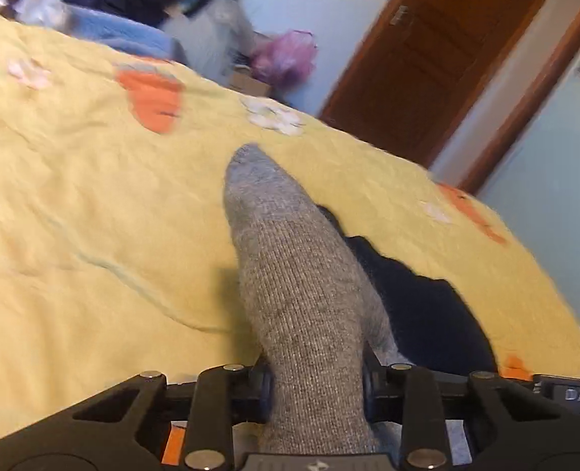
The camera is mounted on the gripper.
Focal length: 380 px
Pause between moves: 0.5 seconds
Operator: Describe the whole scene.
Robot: A grey fabric item with a dark section beside it is bunched up above a yellow cloth with orange and white patches. Black gripper parts run along the bottom of the view. In the blurry background there is a brown door, a pale wall and a few unclear items, one of them pink.
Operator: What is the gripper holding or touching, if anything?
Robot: It appears to be holding a bunched-up piece of grey fabric.
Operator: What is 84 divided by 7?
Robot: 84 divided by 7 is 12.
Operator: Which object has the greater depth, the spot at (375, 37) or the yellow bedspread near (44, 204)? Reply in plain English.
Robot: The more distant is the spot at (375, 37).
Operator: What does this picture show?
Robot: A black gripper is over a yellow patterned bedspread, with a grey piece of fabric bunched up between its jaws.
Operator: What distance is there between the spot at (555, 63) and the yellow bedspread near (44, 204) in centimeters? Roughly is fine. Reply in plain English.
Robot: 153 cm
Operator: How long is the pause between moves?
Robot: The pause between moves is 0.5 seconds.
